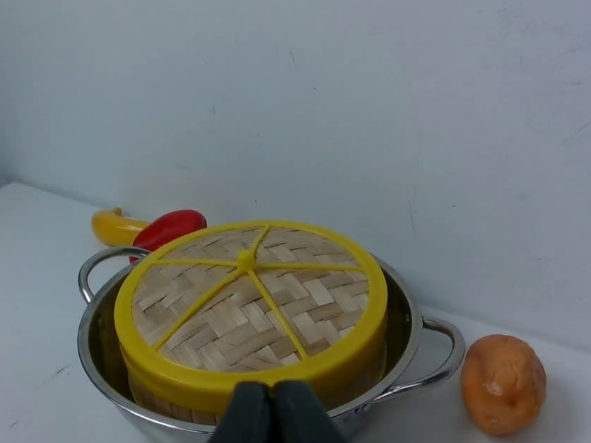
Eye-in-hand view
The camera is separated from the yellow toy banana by 77.0 cm.
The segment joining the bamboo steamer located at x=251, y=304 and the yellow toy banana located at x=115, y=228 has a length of 33.7 cm.
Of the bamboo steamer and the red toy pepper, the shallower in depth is the bamboo steamer.
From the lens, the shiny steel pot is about 44.5 cm away.
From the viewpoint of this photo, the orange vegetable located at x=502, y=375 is 46.3 cm away.
